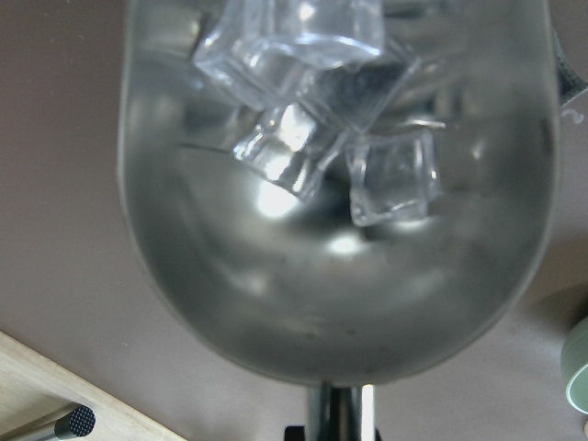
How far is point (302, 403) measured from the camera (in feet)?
1.62

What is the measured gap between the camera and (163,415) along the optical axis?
52.6cm

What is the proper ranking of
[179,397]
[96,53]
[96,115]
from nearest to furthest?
[96,53]
[96,115]
[179,397]

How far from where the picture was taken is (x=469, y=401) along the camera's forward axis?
484mm

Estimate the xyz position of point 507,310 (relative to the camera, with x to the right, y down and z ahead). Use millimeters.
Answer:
(177, 77, 354)

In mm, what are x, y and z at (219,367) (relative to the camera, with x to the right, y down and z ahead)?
(-82, 160, 458)

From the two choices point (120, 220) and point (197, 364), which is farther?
point (197, 364)

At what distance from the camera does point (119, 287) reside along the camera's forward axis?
0.38 meters

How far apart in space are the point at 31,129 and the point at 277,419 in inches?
16.44

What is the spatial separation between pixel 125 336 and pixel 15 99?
24.9cm

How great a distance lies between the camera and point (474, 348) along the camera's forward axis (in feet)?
1.39

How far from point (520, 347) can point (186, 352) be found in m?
0.34

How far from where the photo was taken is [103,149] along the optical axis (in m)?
0.29

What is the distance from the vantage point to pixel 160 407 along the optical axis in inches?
20.20

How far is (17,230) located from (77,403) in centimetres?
24.5

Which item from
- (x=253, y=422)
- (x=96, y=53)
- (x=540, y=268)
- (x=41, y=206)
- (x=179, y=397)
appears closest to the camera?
(x=96, y=53)

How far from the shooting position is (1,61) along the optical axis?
0.26 m

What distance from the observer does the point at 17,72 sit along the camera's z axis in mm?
263

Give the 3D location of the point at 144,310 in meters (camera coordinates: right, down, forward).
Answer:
(-0.142, 0.087, 0.402)

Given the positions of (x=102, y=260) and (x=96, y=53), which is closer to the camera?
(x=96, y=53)

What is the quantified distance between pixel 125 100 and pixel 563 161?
0.29 m

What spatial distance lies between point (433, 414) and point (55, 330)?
1.410 ft
